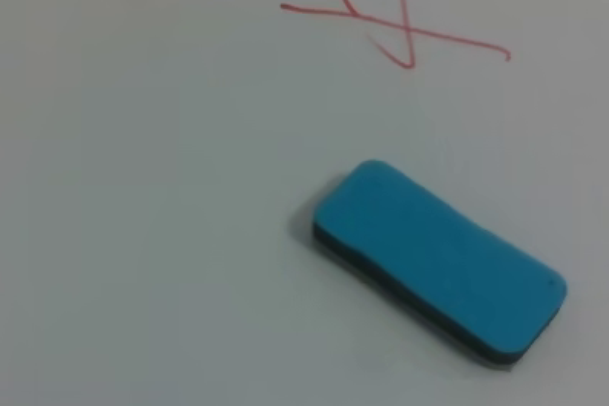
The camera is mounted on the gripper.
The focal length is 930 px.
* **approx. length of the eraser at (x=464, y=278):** 0.107 m
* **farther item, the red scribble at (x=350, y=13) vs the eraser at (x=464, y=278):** the red scribble
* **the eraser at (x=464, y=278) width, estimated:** 0.047 m
